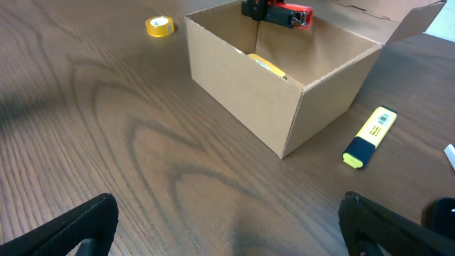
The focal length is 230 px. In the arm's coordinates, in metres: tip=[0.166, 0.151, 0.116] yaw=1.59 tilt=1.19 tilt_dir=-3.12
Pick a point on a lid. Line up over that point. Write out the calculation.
Lid: pixel (370, 24)
Going straight down, the gripper lands: below the picture
Error right in the picture: about 0.179 m
Error up in the picture: about 0.248 m
Picture right, in the arm's axes = (cos(yaw), sin(yaw)) = (cos(1.59), sin(1.59)) = (-0.019, 1.000)
Picture up, in the arm's axes = (-sin(yaw), cos(yaw)) = (-1.000, -0.019)
Move = error right * picture right + error up * picture up = 0.179 * (-0.019, 1.000) + 0.248 * (-1.000, -0.019) = (-0.251, 0.174) m
Goal = tip + move = (0.166, 0.151) + (-0.251, 0.174) = (-0.085, 0.325) m
Distance to move = sqrt((-0.251)^2 + 0.174^2) = 0.305 m
Lined up to begin with (within 0.02 m)? 0.305 >= 0.02, so no
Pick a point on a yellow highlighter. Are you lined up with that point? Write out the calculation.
Yellow highlighter: pixel (357, 153)
Going straight down, the gripper lands: below the picture
Error right in the picture: about 0.145 m
Error up in the picture: about 0.113 m
Picture right, in the arm's axes = (cos(yaw), sin(yaw)) = (cos(1.59), sin(1.59)) = (-0.019, 1.000)
Picture up, in the arm's axes = (-sin(yaw), cos(yaw)) = (-1.000, -0.019)
Move = error right * picture right + error up * picture up = 0.145 * (-0.019, 1.000) + 0.113 * (-1.000, -0.019) = (-0.116, 0.143) m
Goal = tip + move = (0.166, 0.151) + (-0.116, 0.143) = (0.050, 0.294) m
Distance to move = sqrt((-0.116)^2 + 0.143^2) = 0.184 m
Lined up (within 0.02 m)? 0.184 >= 0.02, so no
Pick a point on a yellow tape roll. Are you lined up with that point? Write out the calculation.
Yellow tape roll: pixel (158, 24)
Going straight down, the gripper lands: below the picture
Error right in the picture: about -0.133 m
Error up in the picture: about 0.416 m
Picture right, in the arm's axes = (cos(yaw), sin(yaw)) = (cos(1.59), sin(1.59)) = (-0.019, 1.000)
Picture up, in the arm's axes = (-sin(yaw), cos(yaw)) = (-1.000, -0.019)
Move = error right * picture right + error up * picture up = -0.133 * (-0.019, 1.000) + 0.416 * (-1.000, -0.019) = (-0.413, -0.141) m
Goal = tip + move = (0.166, 0.151) + (-0.413, -0.141) = (-0.247, 0.010) m
Distance to move = sqrt((-0.413)^2 + (-0.141)^2) = 0.436 m
Lined up (within 0.02 m)? 0.436 >= 0.02, so no
